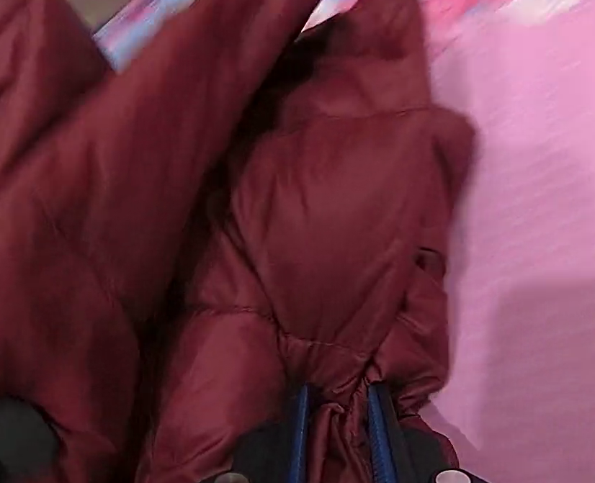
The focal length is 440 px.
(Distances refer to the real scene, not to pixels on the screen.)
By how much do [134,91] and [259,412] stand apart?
0.304ft

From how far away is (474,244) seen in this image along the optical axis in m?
0.140

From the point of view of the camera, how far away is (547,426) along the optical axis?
9.9cm

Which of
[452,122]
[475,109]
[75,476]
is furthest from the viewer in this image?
[475,109]

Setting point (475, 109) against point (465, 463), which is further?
point (475, 109)

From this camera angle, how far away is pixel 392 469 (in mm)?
78

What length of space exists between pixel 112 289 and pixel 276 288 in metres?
0.046

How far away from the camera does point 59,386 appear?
0.341 ft

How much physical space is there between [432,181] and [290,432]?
3.06 inches

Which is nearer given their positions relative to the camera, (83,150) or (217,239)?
(83,150)

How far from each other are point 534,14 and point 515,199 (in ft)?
0.327

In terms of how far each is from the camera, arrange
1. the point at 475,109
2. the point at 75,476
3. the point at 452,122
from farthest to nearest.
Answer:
the point at 475,109, the point at 452,122, the point at 75,476

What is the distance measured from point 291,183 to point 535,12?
0.476 ft

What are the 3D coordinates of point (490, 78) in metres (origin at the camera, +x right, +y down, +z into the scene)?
(0.079, -0.071, 0.168)

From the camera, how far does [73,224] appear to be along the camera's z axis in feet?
0.353

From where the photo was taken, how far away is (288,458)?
84 mm

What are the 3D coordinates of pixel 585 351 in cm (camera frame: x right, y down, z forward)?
(7.9, 2.9, 10.2)

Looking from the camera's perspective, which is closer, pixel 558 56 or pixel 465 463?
pixel 465 463

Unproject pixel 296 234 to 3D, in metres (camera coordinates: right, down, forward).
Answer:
(0.000, -0.002, 0.120)

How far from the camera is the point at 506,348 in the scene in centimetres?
11.7

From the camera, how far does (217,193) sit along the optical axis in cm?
13.7

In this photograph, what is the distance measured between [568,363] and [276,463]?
0.083 metres

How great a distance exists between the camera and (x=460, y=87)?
177 millimetres
